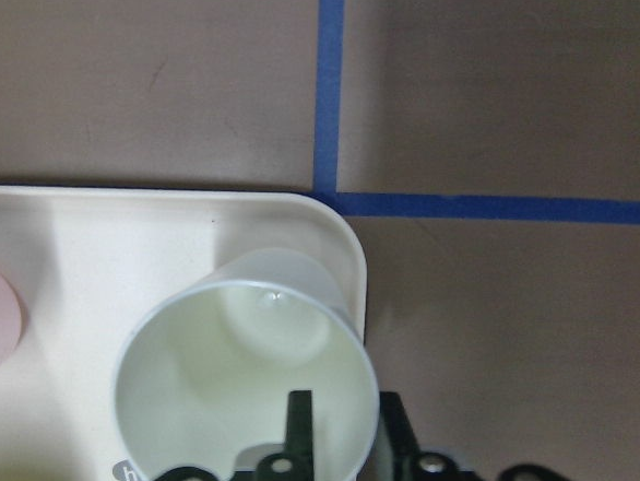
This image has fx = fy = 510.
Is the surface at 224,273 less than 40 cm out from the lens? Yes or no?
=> Yes
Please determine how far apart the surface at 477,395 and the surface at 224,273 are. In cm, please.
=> 13.7 cm
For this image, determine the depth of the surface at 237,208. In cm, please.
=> 21.0 cm
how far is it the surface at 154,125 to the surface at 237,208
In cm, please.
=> 4.8 cm
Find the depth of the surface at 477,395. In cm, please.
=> 23.2 cm
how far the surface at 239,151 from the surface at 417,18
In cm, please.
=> 8.7 cm
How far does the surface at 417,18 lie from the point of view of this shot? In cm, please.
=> 19.5 cm
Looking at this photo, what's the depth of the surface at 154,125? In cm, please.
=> 20.6 cm
